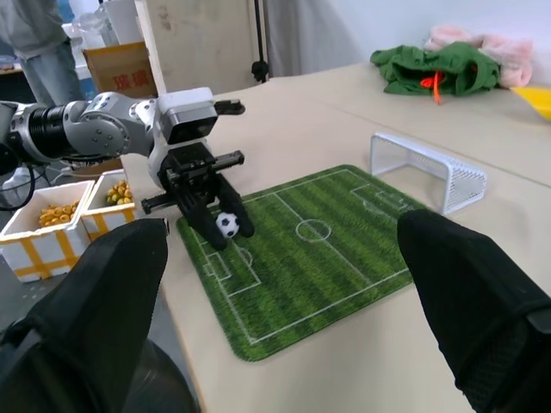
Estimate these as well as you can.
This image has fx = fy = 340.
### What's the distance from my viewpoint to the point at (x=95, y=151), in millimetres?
374 millimetres

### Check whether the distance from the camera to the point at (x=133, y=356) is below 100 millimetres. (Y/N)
Y

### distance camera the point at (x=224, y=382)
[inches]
8.4 inches

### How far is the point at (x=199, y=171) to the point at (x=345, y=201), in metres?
0.164 metres

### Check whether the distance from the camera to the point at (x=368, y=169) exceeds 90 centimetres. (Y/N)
N

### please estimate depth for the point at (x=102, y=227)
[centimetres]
143.2 centimetres

